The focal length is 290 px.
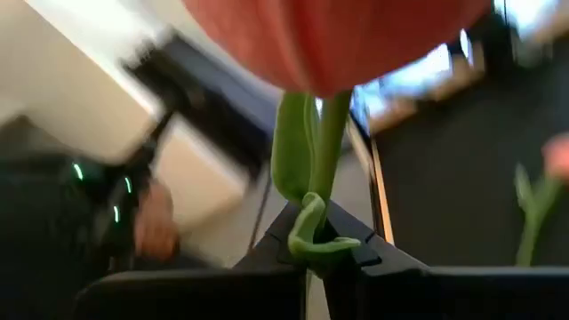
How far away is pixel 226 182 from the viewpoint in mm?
3371

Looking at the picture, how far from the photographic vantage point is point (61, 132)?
8.712 feet

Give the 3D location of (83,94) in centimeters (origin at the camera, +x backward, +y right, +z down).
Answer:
(-252.7, -183.8, -58.2)

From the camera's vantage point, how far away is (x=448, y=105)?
0.761 metres

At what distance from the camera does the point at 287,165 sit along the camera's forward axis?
9.9 centimetres

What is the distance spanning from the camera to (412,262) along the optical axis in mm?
61

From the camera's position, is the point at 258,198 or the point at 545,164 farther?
the point at 258,198

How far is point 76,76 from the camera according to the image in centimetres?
245.7

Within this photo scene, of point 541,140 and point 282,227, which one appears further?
point 541,140

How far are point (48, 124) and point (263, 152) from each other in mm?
2108

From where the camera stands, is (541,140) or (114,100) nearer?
(541,140)

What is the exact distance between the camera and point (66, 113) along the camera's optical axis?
8.480ft

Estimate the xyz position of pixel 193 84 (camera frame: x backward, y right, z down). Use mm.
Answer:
(-3013, -1018, -800)

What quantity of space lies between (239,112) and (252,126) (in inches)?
8.51

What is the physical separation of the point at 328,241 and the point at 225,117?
329.6 centimetres

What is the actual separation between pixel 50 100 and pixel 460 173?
3.201 meters

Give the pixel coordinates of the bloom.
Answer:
(329, 40)

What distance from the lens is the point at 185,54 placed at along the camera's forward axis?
10.055ft
